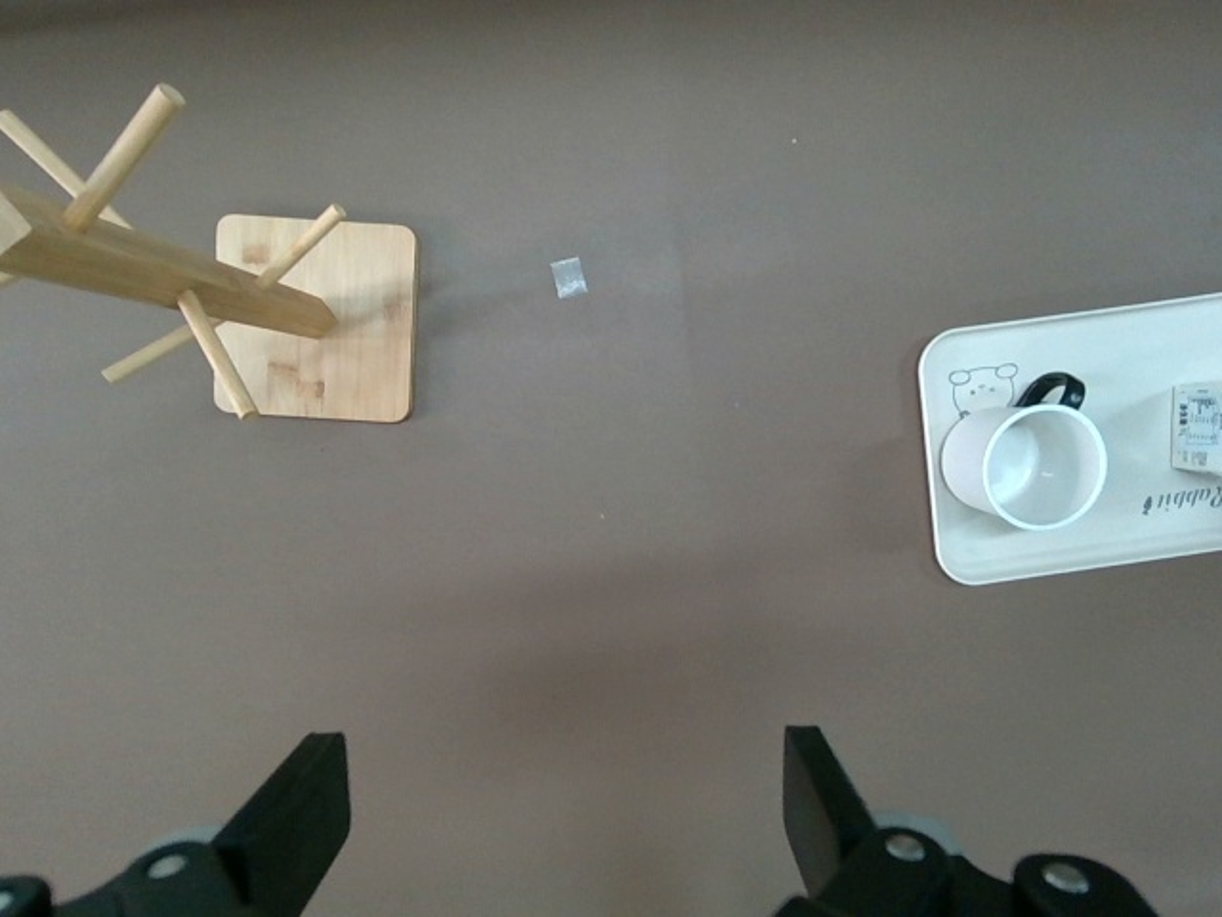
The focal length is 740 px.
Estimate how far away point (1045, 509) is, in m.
0.598
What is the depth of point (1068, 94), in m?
0.605
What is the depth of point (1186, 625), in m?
0.647
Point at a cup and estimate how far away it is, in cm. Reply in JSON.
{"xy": [1024, 463], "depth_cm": 63.2}
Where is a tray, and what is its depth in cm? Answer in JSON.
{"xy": [1156, 511], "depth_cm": 63.8}
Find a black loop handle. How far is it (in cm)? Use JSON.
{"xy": [1054, 381], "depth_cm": 59.6}
